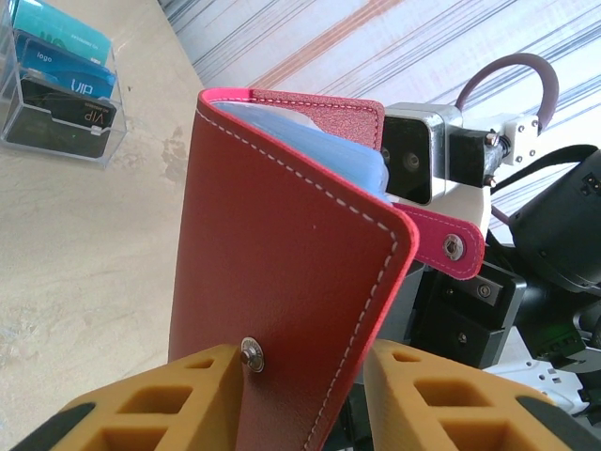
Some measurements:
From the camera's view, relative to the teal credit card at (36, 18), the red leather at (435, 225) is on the right.
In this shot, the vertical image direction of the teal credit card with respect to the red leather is up.
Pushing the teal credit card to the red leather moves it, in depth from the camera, closer
